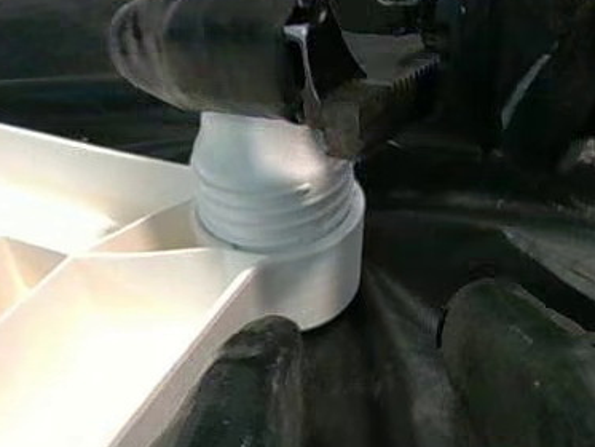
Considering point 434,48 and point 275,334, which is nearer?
point 275,334

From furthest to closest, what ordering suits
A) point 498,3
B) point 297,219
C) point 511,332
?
point 297,219 → point 498,3 → point 511,332

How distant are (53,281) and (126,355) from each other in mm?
28

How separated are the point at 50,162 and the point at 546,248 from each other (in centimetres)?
16.1

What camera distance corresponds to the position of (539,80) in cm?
11.2

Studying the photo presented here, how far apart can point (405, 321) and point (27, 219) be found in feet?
0.402

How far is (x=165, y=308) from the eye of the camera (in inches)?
7.19

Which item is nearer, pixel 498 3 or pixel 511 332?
pixel 511 332

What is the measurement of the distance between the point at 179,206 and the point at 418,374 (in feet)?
0.278

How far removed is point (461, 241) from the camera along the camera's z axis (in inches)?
8.25

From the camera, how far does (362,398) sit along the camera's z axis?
0.557 feet

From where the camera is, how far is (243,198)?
0.167 m

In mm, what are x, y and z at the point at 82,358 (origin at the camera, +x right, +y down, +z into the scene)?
(-59, 37, 178)

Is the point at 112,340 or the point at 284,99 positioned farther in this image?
the point at 112,340

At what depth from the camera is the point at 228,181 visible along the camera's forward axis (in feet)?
0.549

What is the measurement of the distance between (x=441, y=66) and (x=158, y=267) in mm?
94

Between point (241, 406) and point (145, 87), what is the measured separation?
0.319 ft

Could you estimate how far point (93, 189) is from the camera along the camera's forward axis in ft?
0.682

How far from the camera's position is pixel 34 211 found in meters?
0.212

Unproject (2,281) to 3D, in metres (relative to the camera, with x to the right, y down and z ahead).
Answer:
(-0.087, 0.017, 0.193)

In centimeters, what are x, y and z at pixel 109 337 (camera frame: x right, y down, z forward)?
(-5.3, 3.2, 18.4)

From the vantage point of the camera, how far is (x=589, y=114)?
4.42 inches

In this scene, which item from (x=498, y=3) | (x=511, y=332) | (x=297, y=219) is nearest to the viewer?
(x=511, y=332)
